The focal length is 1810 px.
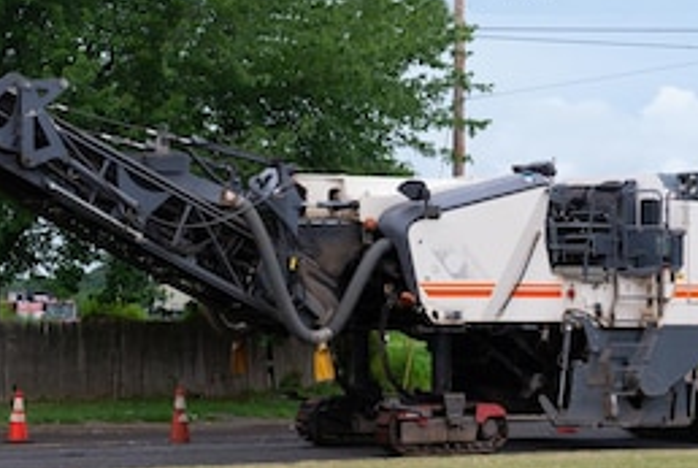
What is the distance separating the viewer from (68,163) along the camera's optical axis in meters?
18.3

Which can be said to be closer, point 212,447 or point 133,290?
point 212,447

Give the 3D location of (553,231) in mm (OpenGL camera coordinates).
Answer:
(2130, 31, -19243)

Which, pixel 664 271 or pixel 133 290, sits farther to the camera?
pixel 133 290

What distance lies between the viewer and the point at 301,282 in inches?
748

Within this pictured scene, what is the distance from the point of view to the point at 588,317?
63.4 feet

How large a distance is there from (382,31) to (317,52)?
5.96ft

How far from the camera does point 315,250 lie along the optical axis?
63.0ft

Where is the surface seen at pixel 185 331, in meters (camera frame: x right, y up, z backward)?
(-2.82, -1.68, -31.20)

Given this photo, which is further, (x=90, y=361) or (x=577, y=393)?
(x=90, y=361)

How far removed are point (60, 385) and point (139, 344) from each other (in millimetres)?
1674

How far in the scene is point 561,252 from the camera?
1922cm

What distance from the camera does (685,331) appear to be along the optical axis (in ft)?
65.3

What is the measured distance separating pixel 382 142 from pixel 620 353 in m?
11.1

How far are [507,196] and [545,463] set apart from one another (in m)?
3.63

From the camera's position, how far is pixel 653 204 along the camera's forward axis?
19.6 metres

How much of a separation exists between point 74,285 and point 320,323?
1034 centimetres

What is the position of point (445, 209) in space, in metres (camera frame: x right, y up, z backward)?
(0.97, 0.25, -18.59)

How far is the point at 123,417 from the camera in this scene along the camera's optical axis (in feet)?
89.4

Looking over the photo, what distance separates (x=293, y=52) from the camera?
93.8ft

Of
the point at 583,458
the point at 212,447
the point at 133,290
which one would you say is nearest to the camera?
the point at 583,458

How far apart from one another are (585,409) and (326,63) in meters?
10.6

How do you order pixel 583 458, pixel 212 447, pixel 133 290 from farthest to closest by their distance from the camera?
1. pixel 133 290
2. pixel 212 447
3. pixel 583 458
